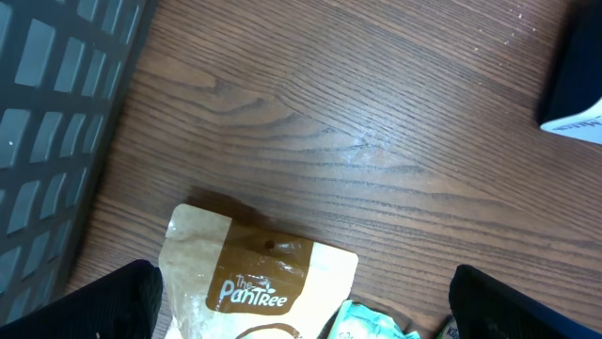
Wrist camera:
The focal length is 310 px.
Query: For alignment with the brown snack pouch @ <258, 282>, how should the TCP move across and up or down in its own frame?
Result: Left by 3.2 centimeters and down by 10.3 centimeters
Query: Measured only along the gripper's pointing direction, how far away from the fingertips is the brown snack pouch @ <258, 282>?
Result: 9.7 centimeters
